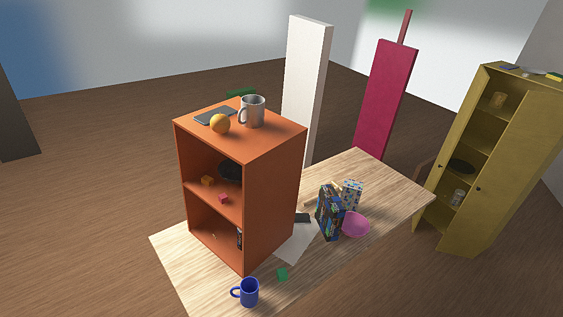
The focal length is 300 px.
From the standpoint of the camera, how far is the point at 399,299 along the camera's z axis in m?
2.173

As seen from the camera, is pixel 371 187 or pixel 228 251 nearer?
pixel 228 251

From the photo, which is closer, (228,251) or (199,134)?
(199,134)

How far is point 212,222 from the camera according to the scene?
137.9 cm

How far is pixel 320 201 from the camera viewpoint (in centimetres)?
138.7

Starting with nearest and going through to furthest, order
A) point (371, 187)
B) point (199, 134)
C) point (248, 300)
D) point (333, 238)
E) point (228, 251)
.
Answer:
point (199, 134), point (248, 300), point (228, 251), point (333, 238), point (371, 187)

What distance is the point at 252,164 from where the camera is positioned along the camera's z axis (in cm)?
87.6

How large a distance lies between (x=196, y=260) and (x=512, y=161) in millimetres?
2058

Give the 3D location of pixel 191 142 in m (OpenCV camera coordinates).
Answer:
(-0.336, -0.060, 1.118)

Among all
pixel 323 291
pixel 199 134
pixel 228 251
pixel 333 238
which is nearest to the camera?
pixel 199 134

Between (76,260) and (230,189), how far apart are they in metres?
1.806

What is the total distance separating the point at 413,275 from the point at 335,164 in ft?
4.023

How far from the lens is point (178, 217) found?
2.634 m

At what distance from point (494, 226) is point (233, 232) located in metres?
2.076

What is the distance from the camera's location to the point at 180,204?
276.5cm

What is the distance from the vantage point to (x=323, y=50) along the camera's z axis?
2466 mm

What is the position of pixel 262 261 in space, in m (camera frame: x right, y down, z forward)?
(-0.079, 0.423, 1.234)

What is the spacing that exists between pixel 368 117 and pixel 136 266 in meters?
2.314

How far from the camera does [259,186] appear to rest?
3.157 ft

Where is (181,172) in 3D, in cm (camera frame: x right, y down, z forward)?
(-38.2, 5.4, 114.3)

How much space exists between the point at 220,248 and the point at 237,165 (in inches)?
14.14

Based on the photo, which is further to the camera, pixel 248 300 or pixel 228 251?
pixel 228 251

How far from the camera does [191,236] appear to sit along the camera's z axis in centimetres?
132.4
